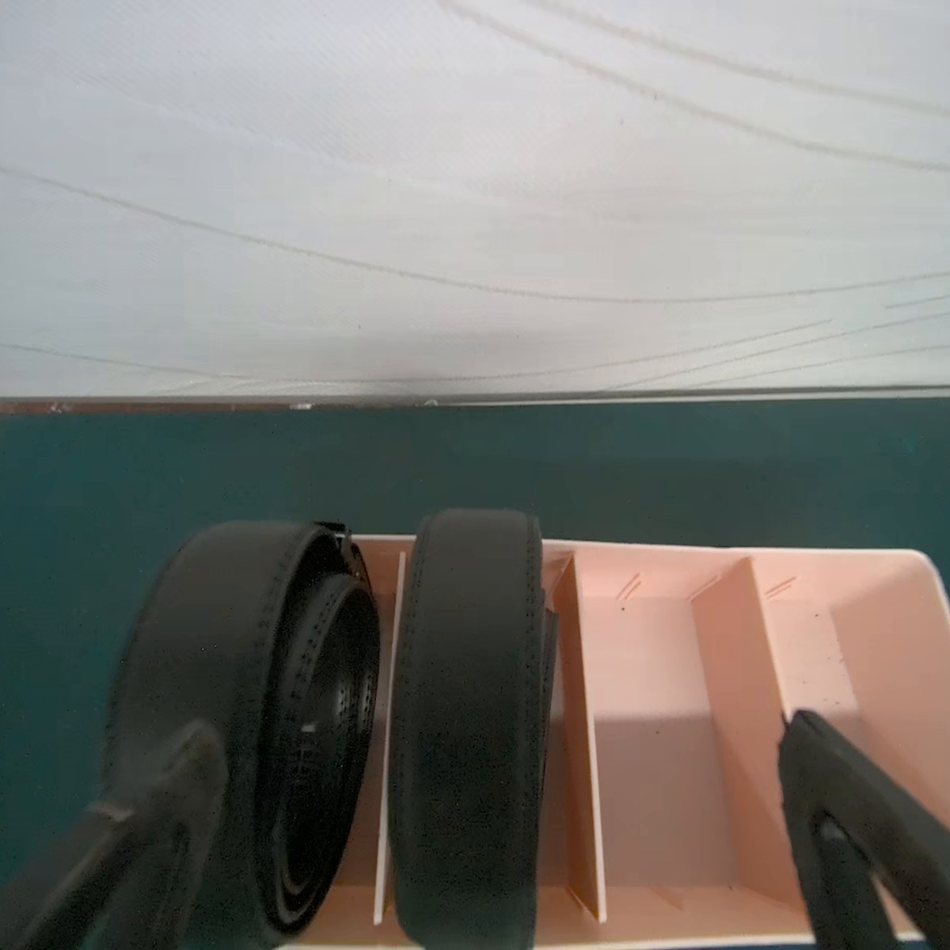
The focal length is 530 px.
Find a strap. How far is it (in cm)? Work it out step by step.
Position in the image: (480, 631)
Opposite edges: (391, 724), (546, 735)
Size in pixels = √((546 − 391)² + (735 − 724)²) = 155 px
True size ≈ 3.6 cm
Distance from the camera = focal length × true size / size in pixels = 530 × 3.6 / 155 = 12.3 cm
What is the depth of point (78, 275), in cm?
27.0
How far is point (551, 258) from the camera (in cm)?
27.0
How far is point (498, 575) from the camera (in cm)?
13.7
